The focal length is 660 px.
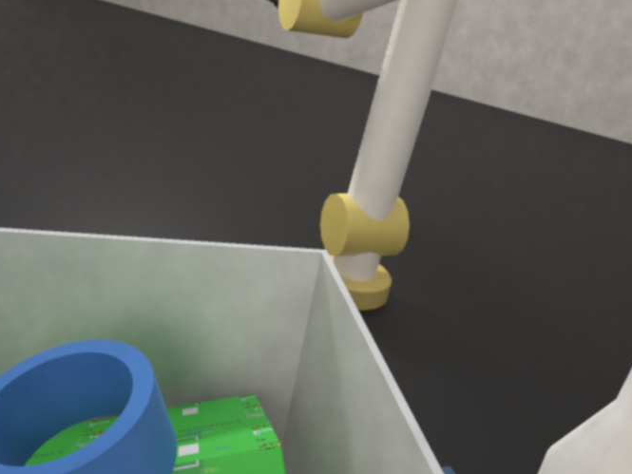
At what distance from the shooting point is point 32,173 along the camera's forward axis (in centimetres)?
112.5

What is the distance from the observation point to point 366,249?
872 mm

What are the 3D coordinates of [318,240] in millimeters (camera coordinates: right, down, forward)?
(5, 6, 1085)

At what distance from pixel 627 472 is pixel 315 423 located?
0.738ft

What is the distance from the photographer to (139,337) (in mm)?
513

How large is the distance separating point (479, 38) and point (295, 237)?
1738mm

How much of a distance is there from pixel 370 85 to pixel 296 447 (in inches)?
82.38

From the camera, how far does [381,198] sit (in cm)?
84.6

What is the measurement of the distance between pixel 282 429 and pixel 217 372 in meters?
0.089

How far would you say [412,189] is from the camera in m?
1.424

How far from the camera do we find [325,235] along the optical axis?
0.905 m

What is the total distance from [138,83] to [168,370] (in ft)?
4.854

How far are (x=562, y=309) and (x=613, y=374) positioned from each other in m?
0.167

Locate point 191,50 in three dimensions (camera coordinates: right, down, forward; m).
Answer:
(-0.467, -0.698, 2.471)

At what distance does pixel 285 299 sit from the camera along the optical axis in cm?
52.8

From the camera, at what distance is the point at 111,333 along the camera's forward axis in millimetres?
506

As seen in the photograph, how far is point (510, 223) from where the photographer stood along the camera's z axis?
133.6 cm

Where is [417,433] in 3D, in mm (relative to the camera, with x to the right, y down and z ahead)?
(52, 100, 338)
